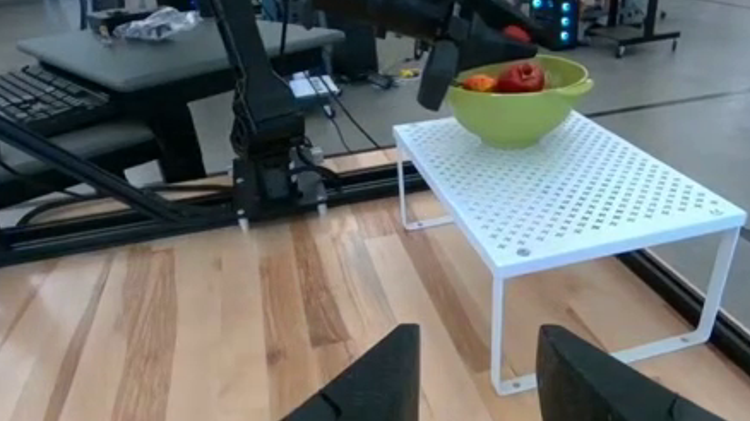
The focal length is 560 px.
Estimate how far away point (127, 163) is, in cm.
90.6
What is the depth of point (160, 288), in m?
0.634
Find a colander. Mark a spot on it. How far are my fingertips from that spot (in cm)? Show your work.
Where the fingertips would meet: at (484, 345), depth ≈ 10.9 cm
Colander: at (516, 110), depth ≈ 51.7 cm
Ahead = object depth - fingertip depth = 51.7 - 10.9 = 40.8 cm
Right of the fingertips ≈ 7.0 cm
Down from the fingertips ≈ -14.9 cm
Total distance = √(ahead² + right² + down²) = √(40.8² + 7.0² + (-14.9)²) = 44.0 cm
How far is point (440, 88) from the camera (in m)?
0.459
